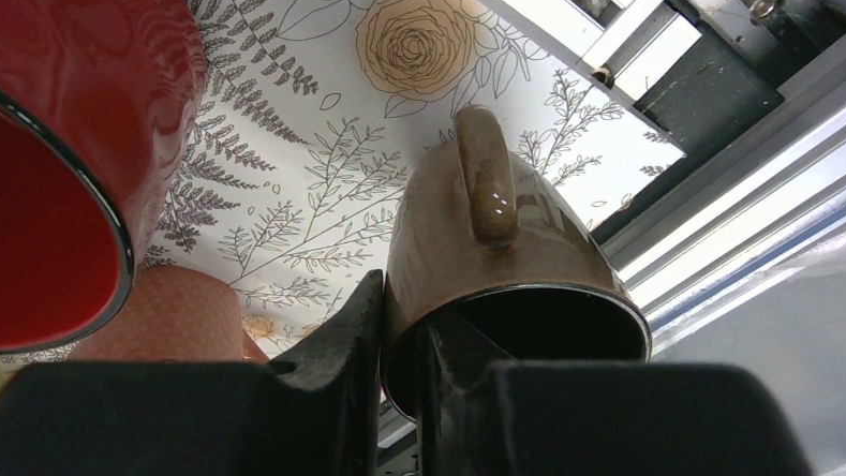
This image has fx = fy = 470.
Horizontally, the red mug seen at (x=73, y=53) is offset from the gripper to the left.
